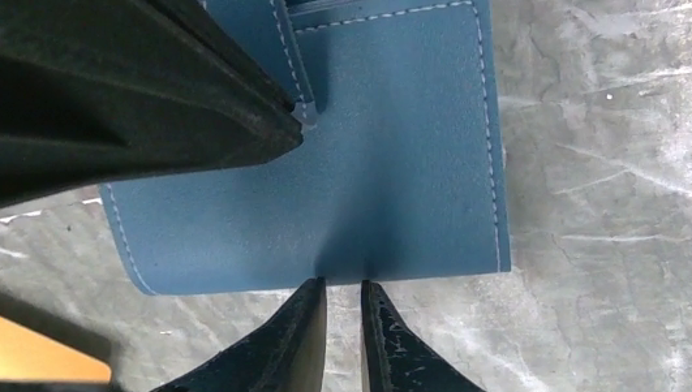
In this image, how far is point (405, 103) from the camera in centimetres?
12.8

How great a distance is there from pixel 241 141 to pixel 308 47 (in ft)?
0.096

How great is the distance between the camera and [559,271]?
15.2 cm

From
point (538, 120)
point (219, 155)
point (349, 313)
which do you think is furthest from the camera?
point (349, 313)

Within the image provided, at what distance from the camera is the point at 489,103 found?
124 mm

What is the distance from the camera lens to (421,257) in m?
0.139

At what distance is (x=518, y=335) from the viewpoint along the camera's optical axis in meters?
0.161

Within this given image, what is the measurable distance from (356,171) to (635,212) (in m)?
0.073

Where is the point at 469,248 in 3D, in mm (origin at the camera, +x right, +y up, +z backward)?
(30, -13, -136)

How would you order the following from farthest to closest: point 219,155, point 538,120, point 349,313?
point 349,313 → point 538,120 → point 219,155

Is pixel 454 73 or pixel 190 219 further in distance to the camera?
pixel 190 219

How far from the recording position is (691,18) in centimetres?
12.5

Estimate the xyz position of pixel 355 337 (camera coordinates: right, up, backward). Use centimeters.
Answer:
(0.3, -4.4, -17.4)

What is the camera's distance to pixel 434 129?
0.422 feet

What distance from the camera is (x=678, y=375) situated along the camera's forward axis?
155 millimetres

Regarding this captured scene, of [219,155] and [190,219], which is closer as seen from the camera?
[219,155]

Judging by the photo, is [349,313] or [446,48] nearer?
[446,48]

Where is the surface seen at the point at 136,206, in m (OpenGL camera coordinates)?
(-0.055, -0.003, -0.150)

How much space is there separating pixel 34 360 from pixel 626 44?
0.675ft

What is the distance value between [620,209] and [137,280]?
0.432 feet

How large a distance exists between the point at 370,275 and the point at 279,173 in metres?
0.035

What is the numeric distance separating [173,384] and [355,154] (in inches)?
2.82

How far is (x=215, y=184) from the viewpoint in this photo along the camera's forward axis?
144 mm
